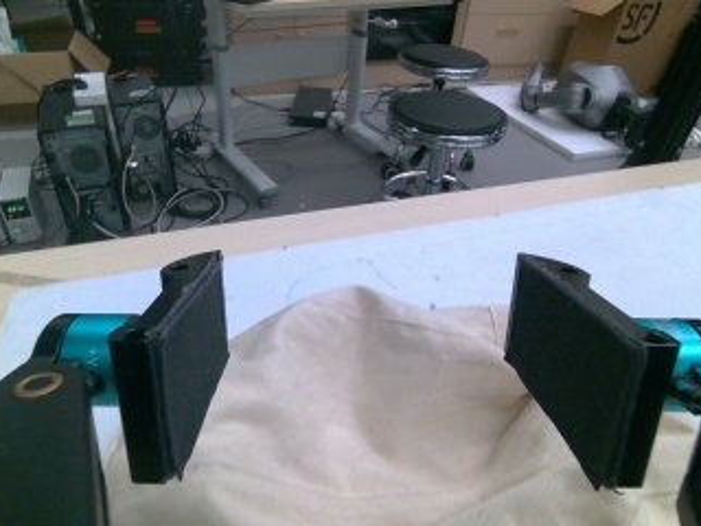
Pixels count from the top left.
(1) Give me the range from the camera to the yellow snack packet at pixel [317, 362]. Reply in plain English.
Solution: I can't tell, because I don't see any yellow snack packet.
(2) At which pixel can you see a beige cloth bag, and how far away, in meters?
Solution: [373, 404], 0.24 meters
